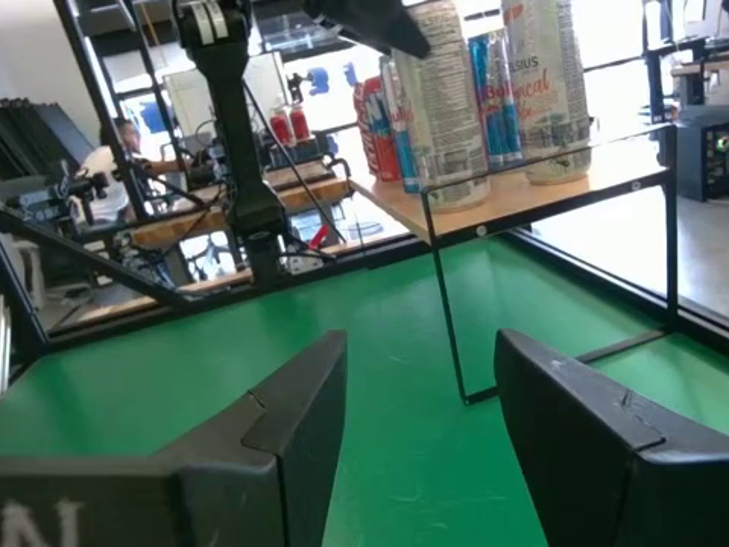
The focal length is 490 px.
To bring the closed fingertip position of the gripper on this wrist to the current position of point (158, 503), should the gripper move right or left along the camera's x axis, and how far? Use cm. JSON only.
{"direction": "left", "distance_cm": 3.1}

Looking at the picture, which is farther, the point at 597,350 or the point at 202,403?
the point at 202,403

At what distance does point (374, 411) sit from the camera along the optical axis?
0.444m

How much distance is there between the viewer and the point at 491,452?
356 millimetres

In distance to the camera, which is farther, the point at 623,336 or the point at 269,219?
the point at 269,219

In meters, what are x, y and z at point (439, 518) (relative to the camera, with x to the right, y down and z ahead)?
(0.049, 0.158, 0.314)

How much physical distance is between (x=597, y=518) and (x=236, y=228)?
70.3 centimetres

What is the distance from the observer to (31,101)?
3555 millimetres

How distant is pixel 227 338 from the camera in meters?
0.697

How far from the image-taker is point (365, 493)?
0.353 metres

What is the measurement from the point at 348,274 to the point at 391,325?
0.244 meters

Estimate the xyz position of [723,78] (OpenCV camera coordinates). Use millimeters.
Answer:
(2375, -1291, 3117)

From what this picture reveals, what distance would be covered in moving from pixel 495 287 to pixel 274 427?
594 millimetres

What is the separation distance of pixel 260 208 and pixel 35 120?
3.550 m

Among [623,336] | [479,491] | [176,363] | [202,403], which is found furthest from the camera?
[176,363]

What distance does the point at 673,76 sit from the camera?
3186 millimetres

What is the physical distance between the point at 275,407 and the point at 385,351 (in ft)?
1.577

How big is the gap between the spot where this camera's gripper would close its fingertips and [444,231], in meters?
0.258

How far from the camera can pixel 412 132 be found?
0.414m

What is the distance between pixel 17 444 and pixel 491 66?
64.2 centimetres

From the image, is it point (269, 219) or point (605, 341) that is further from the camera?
point (269, 219)

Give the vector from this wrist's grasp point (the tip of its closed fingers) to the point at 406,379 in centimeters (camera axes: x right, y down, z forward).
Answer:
(2.5, 8.4, 37.1)

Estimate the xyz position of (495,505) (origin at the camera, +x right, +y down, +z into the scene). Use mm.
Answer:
(85, 149, 312)

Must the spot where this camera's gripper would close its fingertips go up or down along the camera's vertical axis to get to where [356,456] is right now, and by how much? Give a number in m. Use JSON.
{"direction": "down", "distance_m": 0.127}

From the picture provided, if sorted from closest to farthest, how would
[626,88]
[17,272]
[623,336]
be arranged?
[623,336] → [17,272] → [626,88]

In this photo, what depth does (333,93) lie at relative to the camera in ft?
10.327

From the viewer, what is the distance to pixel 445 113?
40.0 cm
